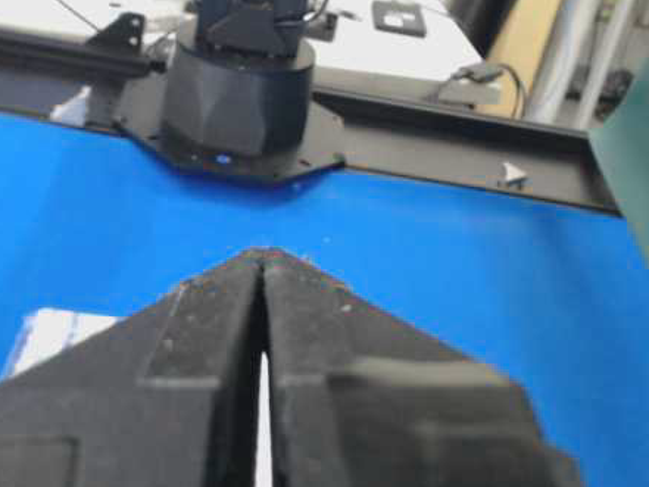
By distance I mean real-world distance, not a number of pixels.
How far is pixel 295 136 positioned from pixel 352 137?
126mm

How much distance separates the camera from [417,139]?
94.0 cm

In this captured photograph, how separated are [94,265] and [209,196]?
0.452 feet

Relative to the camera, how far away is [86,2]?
1108 millimetres

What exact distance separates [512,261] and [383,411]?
2.280 feet

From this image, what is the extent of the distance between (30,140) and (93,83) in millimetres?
153

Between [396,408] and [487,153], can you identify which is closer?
[396,408]

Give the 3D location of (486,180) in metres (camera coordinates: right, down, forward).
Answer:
(0.148, -0.058, 0.885)

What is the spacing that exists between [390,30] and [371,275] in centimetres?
64.5

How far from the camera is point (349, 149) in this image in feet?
2.895

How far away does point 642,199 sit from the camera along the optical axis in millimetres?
743

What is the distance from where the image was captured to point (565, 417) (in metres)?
0.603

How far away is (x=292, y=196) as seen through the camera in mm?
778

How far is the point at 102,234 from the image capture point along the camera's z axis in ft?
2.220

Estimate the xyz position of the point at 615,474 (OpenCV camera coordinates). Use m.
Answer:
(0.168, 0.133, 0.564)

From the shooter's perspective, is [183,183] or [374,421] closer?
[374,421]

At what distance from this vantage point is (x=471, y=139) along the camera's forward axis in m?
0.961

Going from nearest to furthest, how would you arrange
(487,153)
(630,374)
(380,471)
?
(380,471) < (630,374) < (487,153)

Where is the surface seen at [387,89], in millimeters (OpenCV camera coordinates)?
(75, -184, 1143)

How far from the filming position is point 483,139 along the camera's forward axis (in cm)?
96.4

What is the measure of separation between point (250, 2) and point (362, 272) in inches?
8.45

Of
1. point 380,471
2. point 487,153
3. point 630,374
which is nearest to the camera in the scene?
point 380,471

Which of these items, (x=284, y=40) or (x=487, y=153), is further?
(x=487, y=153)
